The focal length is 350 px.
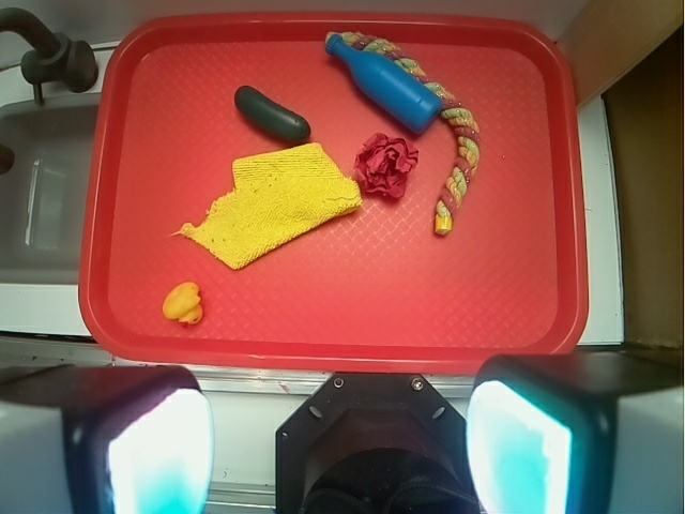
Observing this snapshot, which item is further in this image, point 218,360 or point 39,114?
point 39,114

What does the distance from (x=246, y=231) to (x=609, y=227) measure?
1.088 ft

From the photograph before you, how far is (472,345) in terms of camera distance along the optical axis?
0.291m

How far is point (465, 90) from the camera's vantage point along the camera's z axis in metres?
0.320

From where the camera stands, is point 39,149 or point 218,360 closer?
point 218,360

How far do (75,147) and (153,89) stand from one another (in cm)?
9.4

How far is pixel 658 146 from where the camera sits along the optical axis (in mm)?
264

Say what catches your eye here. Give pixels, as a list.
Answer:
- braided rope [457,171]

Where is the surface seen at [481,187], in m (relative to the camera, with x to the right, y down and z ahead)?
(0.137, -0.065, 0.306)

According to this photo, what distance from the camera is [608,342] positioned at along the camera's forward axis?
302mm

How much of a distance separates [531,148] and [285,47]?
0.246 m

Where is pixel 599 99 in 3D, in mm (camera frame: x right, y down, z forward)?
(272, -162, 323)

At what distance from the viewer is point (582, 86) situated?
0.306 m

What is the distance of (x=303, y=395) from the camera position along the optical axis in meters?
0.290

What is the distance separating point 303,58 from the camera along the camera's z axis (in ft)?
1.053

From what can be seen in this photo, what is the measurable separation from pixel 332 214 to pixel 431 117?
0.381 feet

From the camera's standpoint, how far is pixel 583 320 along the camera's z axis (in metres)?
0.282
